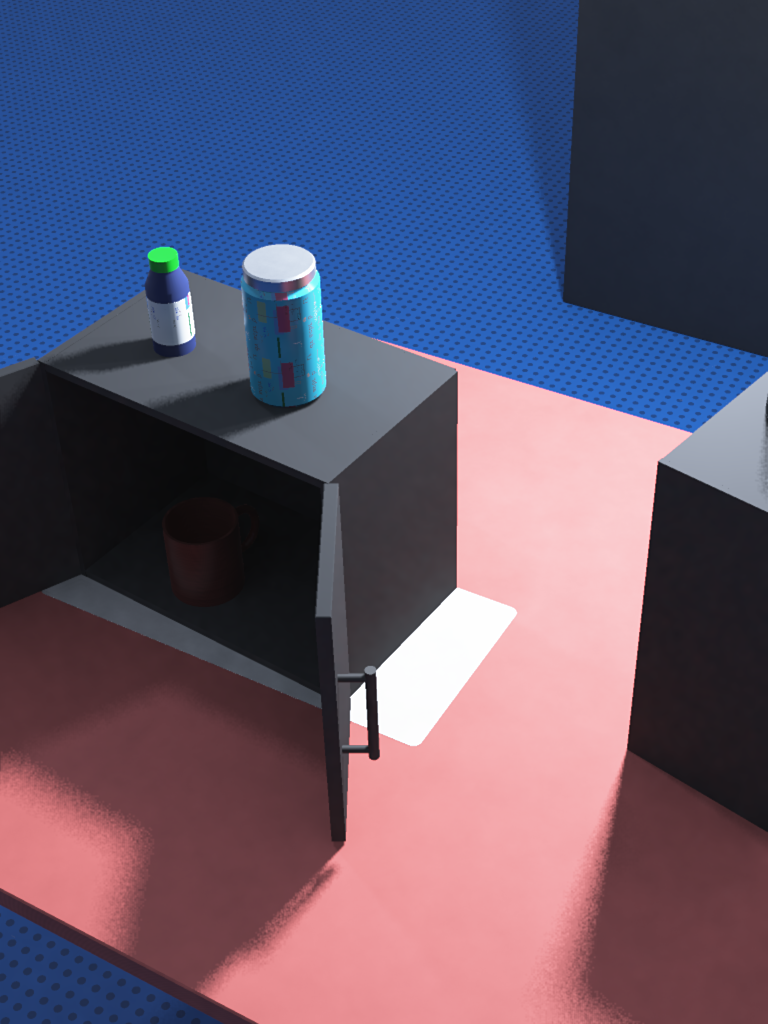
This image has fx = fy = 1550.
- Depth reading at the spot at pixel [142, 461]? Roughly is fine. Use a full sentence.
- The estimated depth of the spot at pixel [142, 461] from the camera is 184 centimetres.
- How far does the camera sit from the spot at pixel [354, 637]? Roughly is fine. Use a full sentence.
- Relative to the camera, the spot at pixel [354, 637] sits at a depth of 162 centimetres.
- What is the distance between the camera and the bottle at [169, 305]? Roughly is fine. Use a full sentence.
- The distance from the camera to the bottle at [169, 305] comes out to 160 centimetres.
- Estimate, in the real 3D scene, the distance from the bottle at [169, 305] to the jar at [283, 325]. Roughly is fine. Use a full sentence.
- In the real scene, the bottle at [169, 305] and the jar at [283, 325] are separated by 17 centimetres, point to point.
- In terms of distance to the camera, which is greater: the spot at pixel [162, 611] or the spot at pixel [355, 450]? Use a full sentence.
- Comparing how far the spot at pixel [162, 611] and the spot at pixel [355, 450] are from the camera, the farther is the spot at pixel [162, 611].
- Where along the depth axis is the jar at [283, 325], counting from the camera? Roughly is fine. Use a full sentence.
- Looking through the camera, the jar at [283, 325] is about 149 centimetres away.
